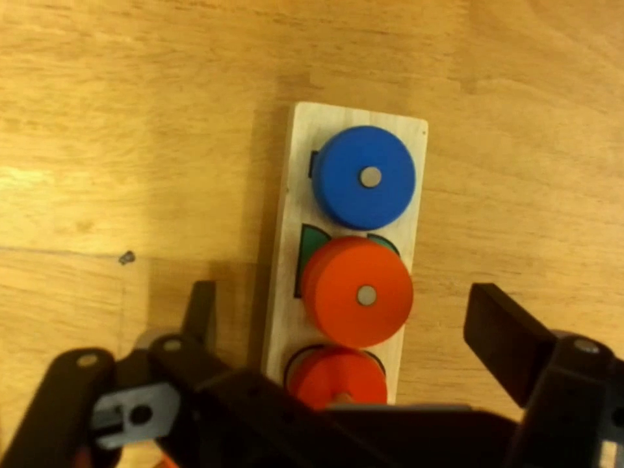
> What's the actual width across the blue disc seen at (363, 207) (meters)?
0.034 meters
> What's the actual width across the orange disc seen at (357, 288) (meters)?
0.035 meters
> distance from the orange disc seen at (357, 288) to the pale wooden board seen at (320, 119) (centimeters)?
6.0 centimeters
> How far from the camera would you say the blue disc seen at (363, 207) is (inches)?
6.1 inches
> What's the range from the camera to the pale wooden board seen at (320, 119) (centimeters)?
16.6 centimeters
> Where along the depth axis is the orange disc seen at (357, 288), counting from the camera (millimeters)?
153 millimeters
